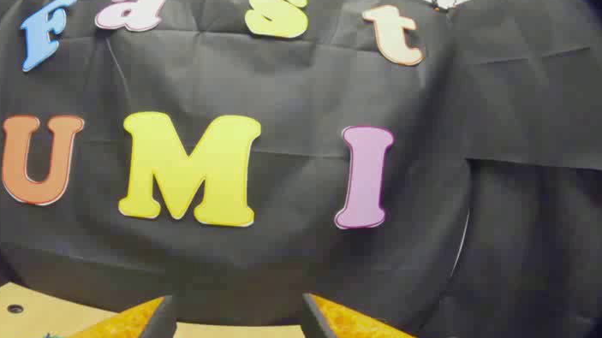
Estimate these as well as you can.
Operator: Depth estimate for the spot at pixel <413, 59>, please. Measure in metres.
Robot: Approximately 0.847m.
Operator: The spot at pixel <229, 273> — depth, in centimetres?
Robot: The camera is 65.6cm from the spot at pixel <229, 273>.
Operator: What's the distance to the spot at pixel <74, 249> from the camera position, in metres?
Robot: It's 0.528m away.
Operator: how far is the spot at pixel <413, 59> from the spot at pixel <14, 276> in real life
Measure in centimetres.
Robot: ~158.7cm
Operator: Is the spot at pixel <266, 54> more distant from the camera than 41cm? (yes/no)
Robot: Yes.
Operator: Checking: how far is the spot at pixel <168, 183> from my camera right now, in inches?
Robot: About 24.5in from the camera.
